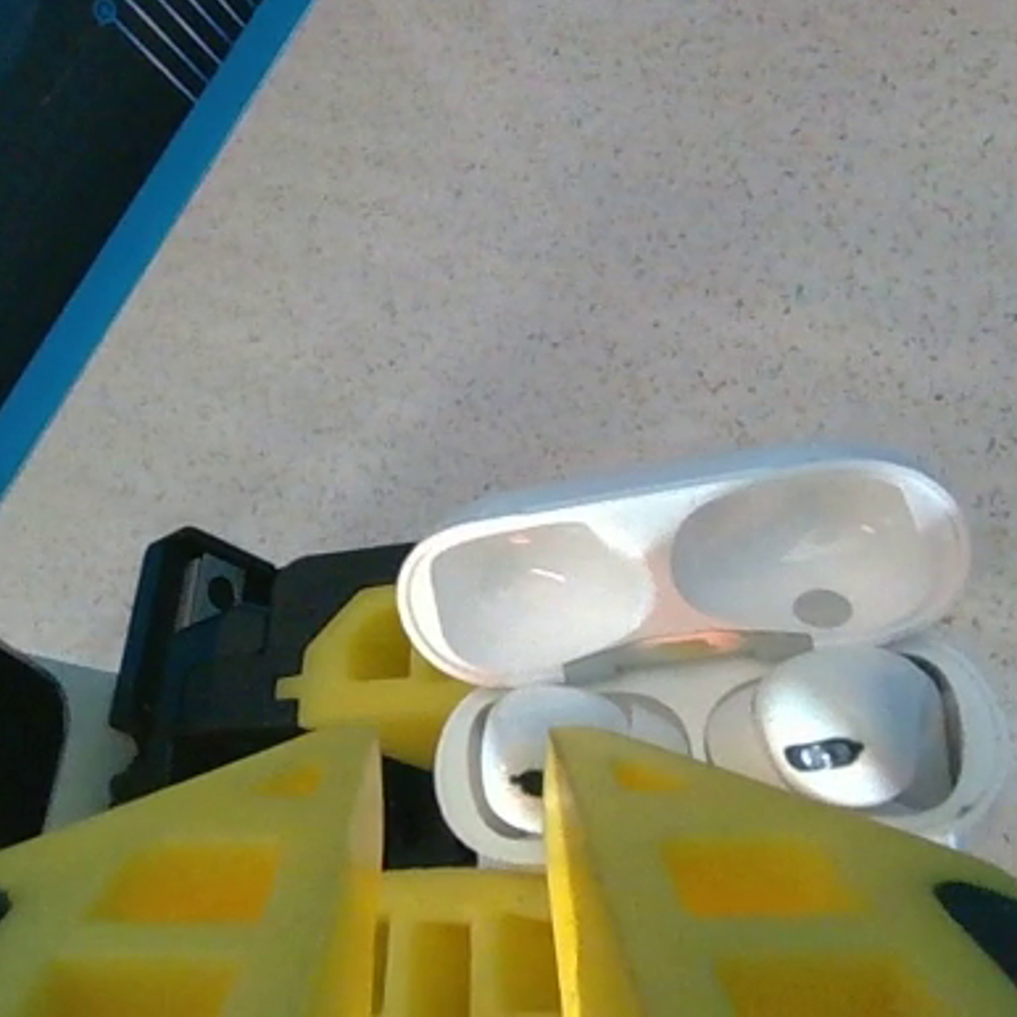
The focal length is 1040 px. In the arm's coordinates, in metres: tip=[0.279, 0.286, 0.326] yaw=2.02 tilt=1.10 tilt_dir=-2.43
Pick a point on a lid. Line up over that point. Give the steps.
Lid: pixel (654, 573)
Spot straight below the gripper: (909, 982)
Offset right in the picture: about 0.017 m (measured parallel to the ground, though from here the point appears left of the landing spot)
Offset up in the picture: about 0.022 m
Picture right, in the arm's axes = (cos(yaw), sin(yaw)) = (cos(2.02), sin(2.02)) = (-0.434, 0.901)
Picture up, in the arm's axes = (-sin(yaw), cos(yaw)) = (-0.901, -0.434)
Move = offset right * picture right + offset up * picture up = 0.017 * (-0.434, 0.901) + 0.022 * (-0.901, -0.434) = (-0.027, 0.006) m
Goal = tip + move = (0.279, 0.286) + (-0.027, 0.006) = (0.252, 0.292) m
Length of the move = sqrt((-0.027)^2 + 0.006^2) = 0.028 m
Lined up already (within 0.02 m)? 0.028 >= 0.02, so no
